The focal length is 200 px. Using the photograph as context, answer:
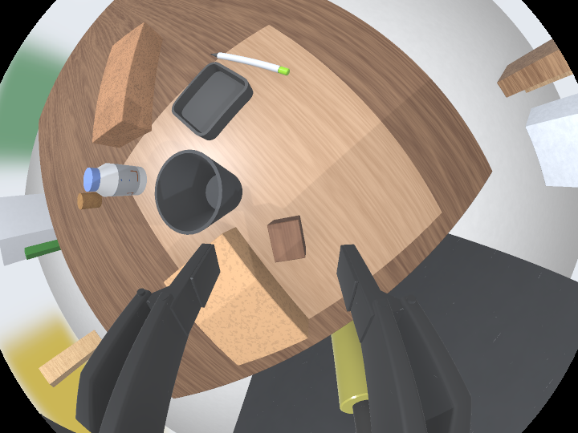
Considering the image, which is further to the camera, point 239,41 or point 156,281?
point 156,281

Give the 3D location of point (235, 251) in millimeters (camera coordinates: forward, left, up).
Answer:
(197, 55, -36)

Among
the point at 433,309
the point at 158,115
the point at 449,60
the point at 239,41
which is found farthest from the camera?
the point at 449,60

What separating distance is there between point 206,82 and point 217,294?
0.917 feet

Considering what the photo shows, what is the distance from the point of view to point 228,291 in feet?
0.662

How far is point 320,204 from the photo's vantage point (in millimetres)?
224

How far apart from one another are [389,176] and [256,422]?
0.717 m

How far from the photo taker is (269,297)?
0.649 feet

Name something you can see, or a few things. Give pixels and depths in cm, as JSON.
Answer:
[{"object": "cylinder", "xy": [89, 200], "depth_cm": 22.8}, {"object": "box", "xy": [247, 305], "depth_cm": 20.2}, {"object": "pen", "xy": [253, 62], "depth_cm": 20.2}, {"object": "bottle", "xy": [115, 180], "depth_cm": 18.0}, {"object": "cup", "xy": [195, 192], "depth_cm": 21.2}, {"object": "tray", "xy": [212, 100], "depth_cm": 21.8}]

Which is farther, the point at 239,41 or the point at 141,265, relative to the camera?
the point at 141,265

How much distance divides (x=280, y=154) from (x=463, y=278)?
1.627 ft

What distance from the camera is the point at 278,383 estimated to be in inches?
19.51

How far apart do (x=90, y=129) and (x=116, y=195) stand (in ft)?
0.885

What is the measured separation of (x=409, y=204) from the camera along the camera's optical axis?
21.4 centimetres

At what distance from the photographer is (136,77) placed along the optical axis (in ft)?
0.585

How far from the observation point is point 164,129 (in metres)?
0.232

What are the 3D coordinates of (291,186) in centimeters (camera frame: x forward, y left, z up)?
(22.5, -0.3, 3.5)

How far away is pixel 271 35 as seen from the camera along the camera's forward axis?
0.202 m
